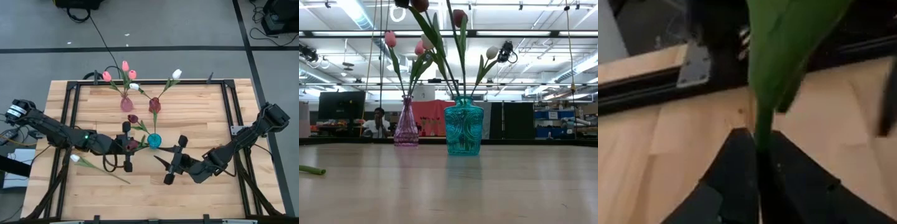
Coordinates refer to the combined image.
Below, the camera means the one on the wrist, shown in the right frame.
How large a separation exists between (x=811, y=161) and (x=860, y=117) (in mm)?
431

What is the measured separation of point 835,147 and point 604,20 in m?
2.150

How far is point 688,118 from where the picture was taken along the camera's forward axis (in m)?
0.586

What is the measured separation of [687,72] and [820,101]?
22.0cm

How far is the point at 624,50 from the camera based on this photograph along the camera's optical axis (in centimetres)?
251.9

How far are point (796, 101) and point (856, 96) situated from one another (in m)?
0.077

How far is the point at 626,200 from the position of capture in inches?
19.14

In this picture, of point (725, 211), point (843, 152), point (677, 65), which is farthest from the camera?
point (677, 65)

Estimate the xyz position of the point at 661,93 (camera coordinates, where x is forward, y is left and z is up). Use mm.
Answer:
(630, 133, 30)

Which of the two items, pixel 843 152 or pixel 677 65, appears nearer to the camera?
pixel 843 152

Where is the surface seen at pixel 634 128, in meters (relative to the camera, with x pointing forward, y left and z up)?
(0.599, 0.167, -0.024)

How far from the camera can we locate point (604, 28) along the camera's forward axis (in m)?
2.334

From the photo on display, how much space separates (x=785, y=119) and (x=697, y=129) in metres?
0.120

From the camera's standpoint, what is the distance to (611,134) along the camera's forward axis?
1.973 feet

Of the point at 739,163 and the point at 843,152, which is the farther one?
the point at 843,152

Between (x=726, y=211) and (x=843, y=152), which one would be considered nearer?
(x=726, y=211)

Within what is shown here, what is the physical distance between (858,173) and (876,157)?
0.095 ft

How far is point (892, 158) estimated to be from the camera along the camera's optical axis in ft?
1.441

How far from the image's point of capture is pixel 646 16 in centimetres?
303.1

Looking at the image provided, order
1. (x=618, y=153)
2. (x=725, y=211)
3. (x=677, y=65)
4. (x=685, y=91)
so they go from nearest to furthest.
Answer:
(x=725, y=211)
(x=618, y=153)
(x=685, y=91)
(x=677, y=65)

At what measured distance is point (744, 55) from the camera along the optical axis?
0.613 metres

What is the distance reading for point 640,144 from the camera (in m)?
0.565

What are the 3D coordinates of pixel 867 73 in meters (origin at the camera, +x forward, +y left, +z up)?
(0.564, -0.162, 0.052)
